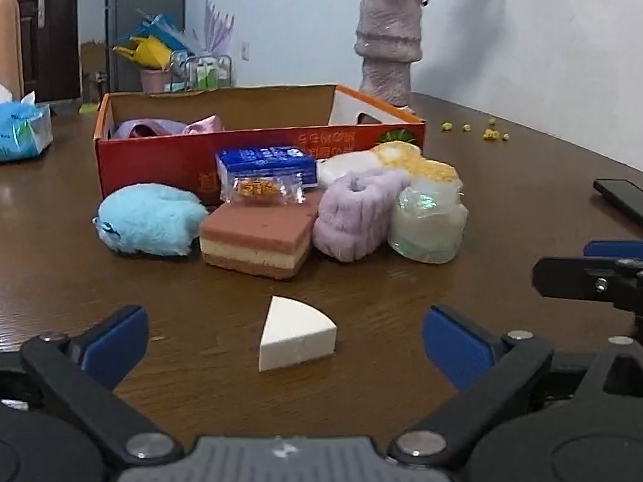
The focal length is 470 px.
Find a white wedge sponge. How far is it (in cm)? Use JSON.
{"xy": [293, 333], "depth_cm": 23.0}
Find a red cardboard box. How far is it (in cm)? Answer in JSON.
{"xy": [165, 153], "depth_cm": 38.3}
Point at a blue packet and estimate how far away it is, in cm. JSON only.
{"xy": [264, 163], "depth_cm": 36.3}
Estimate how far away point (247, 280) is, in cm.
31.2
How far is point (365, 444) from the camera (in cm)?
5.9
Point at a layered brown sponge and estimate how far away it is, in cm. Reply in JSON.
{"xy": [259, 237], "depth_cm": 30.3}
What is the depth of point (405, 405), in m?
0.210
